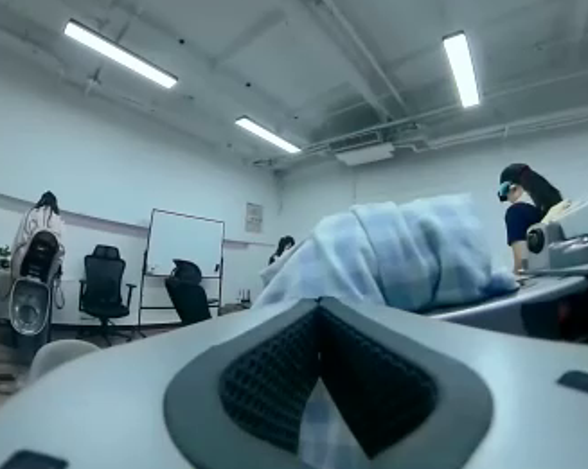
Operator: Which one is farther, camera-wise: the point at column 78, row 61 or the point at column 256, row 135?
Robot: Probably the point at column 256, row 135.
Operator: Which one is farther, camera-wise: the point at column 304, row 216 or the point at column 126, row 171?
Robot: Probably the point at column 304, row 216.
Operator: Which one is farther, camera-wise: the point at column 191, row 252 or the point at column 250, row 137?
Robot: Probably the point at column 250, row 137.
